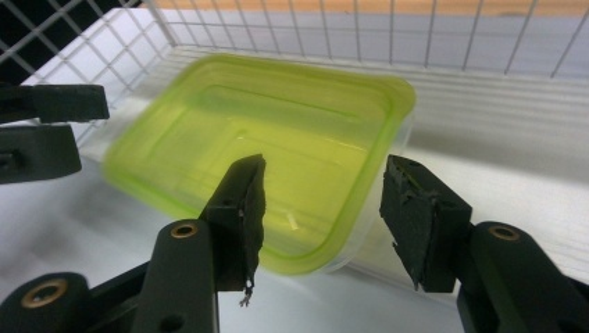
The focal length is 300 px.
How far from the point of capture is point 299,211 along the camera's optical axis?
0.183 m

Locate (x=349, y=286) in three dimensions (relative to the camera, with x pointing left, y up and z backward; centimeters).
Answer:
(-3.0, -6.6, -16.4)

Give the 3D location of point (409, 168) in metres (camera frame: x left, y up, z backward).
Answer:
(-0.036, -0.001, -0.094)

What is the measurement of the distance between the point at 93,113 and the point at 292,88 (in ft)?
0.460

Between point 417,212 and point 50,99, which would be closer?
point 417,212

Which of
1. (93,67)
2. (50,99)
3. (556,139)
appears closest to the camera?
(556,139)

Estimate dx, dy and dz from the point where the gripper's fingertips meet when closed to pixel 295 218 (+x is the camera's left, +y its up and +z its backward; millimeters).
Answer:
(8, -25, -68)

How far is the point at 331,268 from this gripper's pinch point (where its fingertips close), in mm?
75

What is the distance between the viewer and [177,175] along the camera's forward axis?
8.73 inches

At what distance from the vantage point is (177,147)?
23.7 centimetres

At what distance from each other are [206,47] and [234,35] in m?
0.032

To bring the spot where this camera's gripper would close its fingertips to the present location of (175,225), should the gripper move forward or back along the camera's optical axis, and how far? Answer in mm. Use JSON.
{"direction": "back", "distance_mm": 38}

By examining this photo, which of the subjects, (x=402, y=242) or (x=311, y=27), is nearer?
(x=402, y=242)

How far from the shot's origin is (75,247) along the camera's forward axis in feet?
0.732

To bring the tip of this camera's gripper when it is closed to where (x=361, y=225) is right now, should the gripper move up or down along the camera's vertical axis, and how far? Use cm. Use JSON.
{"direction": "down", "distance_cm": 2.6}

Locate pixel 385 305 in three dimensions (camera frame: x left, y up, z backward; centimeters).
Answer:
(-4.7, -7.2, -15.4)

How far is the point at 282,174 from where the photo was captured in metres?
0.200

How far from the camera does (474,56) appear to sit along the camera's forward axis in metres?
0.225

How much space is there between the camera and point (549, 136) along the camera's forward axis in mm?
172

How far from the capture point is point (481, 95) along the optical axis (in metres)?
0.199

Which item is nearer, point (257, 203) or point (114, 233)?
point (257, 203)

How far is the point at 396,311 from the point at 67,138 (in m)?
0.174

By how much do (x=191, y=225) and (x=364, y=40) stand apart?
251mm

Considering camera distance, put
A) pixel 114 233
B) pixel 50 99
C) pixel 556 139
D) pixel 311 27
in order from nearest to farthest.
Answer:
pixel 556 139
pixel 50 99
pixel 114 233
pixel 311 27

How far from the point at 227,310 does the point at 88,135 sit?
0.219 meters

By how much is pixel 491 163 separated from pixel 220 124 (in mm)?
187

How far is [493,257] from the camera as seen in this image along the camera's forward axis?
62 millimetres
